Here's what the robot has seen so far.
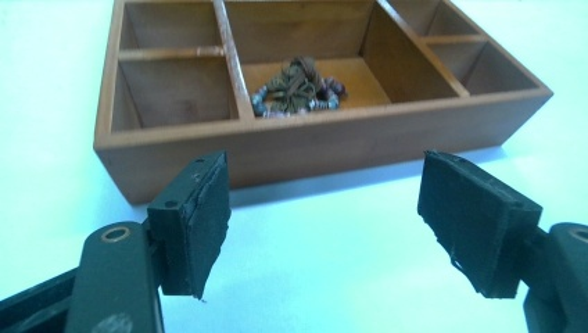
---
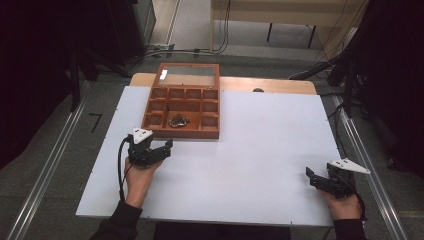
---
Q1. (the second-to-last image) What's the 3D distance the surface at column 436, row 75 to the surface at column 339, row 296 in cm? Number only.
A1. 14

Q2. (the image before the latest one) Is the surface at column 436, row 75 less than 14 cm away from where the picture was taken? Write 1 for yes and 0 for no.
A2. 0

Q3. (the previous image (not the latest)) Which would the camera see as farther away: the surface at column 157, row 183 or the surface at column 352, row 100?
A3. surface at column 352, row 100

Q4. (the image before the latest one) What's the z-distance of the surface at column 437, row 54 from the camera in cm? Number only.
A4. 21

